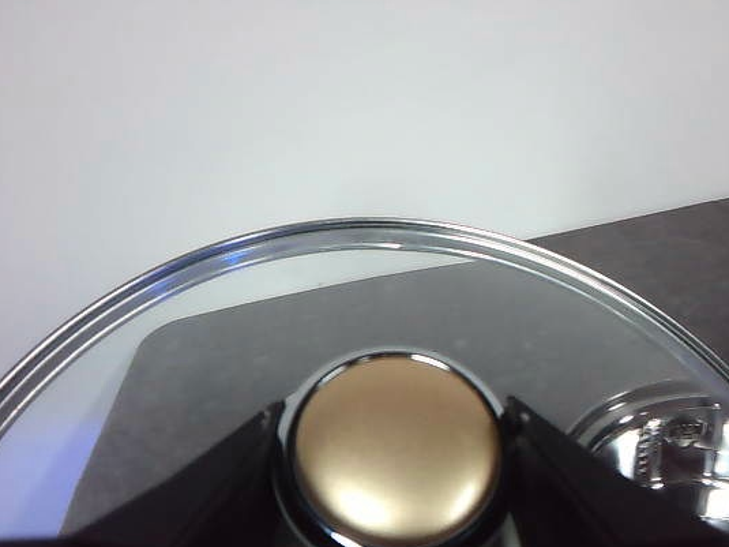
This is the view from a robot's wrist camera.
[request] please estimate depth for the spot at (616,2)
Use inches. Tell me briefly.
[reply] I'd say 28.3in.
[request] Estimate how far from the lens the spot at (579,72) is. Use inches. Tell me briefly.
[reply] Roughly 29.9in from the viewpoint.
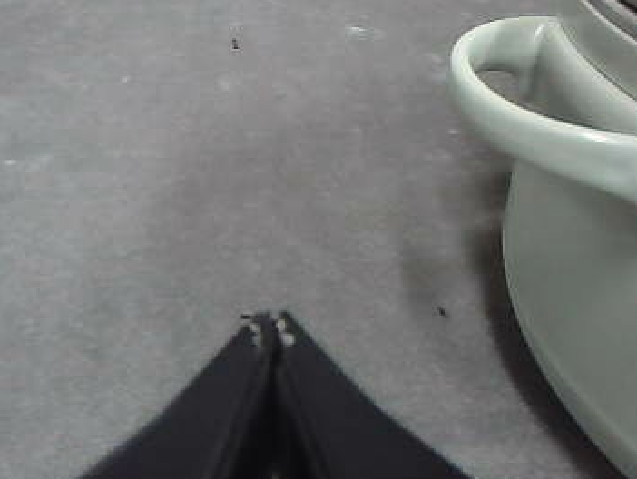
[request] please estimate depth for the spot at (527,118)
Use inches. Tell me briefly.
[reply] I'd say 7.4in.
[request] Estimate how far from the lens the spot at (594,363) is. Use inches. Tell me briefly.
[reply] Roughly 9.2in from the viewpoint.
